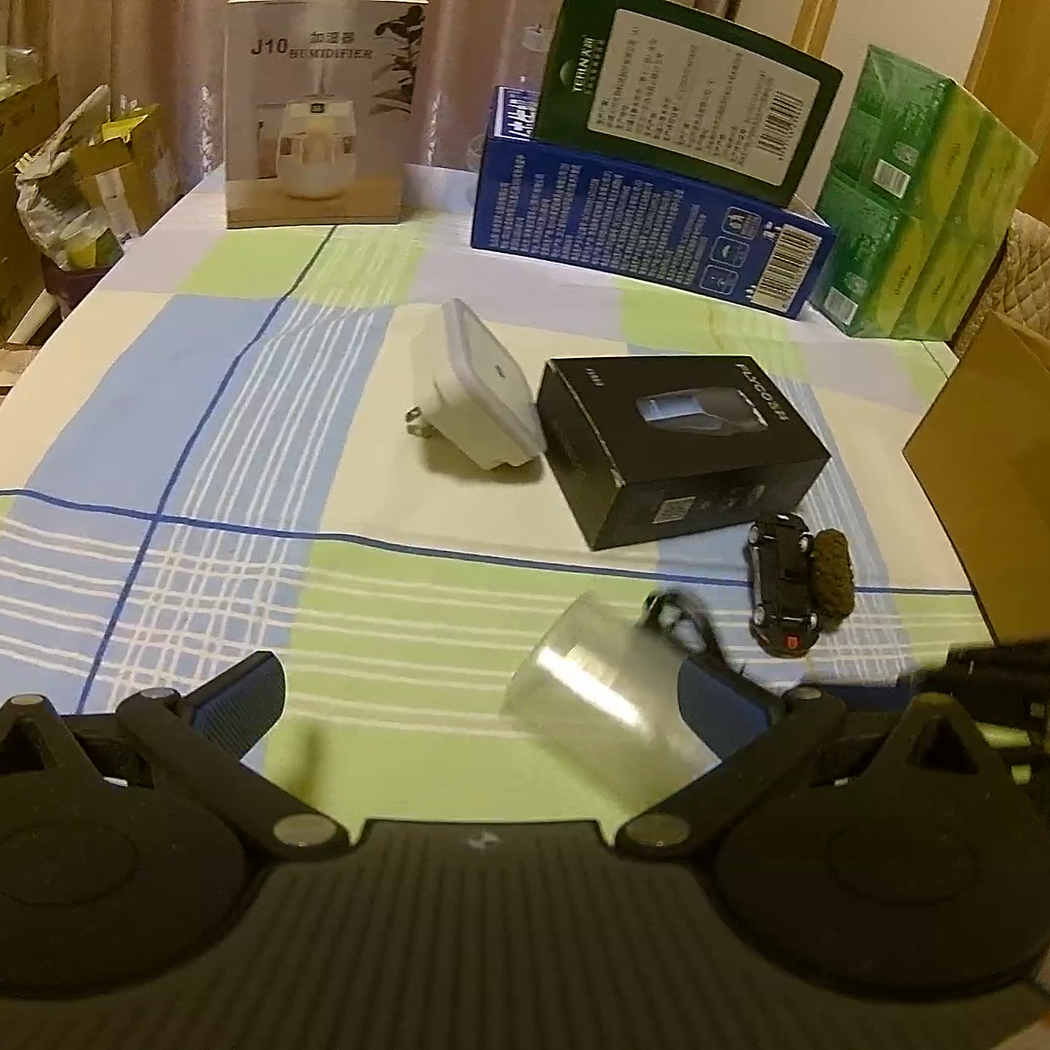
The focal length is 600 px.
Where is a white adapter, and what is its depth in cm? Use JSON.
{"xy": [473, 395], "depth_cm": 23.0}
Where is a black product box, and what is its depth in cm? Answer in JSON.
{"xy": [675, 443], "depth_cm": 24.0}
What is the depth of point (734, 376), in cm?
28.2
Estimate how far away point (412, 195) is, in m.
0.466
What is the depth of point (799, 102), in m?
0.302
